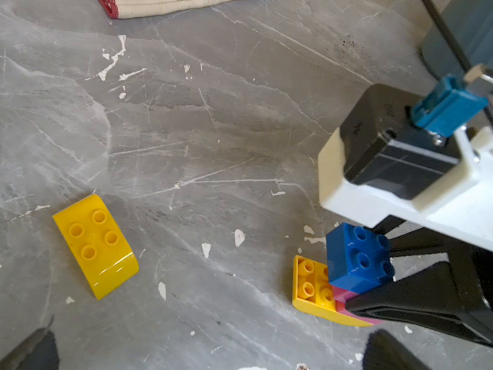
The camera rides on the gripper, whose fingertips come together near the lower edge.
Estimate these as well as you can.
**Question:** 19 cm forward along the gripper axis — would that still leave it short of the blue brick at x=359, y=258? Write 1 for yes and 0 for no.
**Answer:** 0

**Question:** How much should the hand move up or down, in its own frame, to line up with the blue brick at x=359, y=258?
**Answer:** 4.4 cm down

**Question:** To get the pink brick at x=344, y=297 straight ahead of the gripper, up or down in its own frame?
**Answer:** down

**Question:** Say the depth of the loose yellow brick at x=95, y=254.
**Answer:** about 20.4 cm

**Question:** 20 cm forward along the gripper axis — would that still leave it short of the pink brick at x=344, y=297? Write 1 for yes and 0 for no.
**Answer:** 0

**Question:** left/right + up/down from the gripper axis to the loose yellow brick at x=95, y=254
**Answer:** 7.1 cm left, 5.1 cm down

